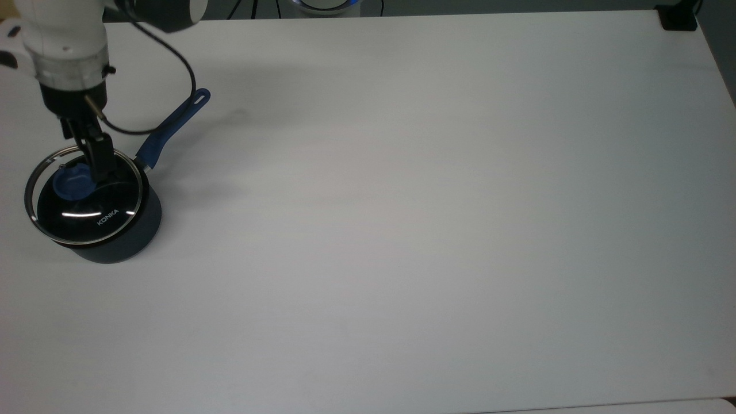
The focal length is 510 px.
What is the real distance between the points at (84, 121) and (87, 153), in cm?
5.3
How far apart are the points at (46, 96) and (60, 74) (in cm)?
6.2
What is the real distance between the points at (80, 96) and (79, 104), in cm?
1.3
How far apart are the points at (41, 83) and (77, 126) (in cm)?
7.2
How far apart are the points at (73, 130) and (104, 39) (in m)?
0.145
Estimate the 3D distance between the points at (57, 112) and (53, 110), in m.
0.005
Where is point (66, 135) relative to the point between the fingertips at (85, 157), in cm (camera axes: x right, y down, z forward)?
-3.0, -3.2, 0.3
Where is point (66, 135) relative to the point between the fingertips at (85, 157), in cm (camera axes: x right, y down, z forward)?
-3.0, -3.3, 0.3
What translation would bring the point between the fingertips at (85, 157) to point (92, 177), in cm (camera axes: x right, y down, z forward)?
2.8, 3.2, -3.2
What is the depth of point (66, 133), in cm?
75.8
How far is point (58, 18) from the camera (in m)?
0.532
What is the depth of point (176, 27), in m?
0.619
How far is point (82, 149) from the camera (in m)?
0.688
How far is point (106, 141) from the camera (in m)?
0.665
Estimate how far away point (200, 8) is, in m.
0.619
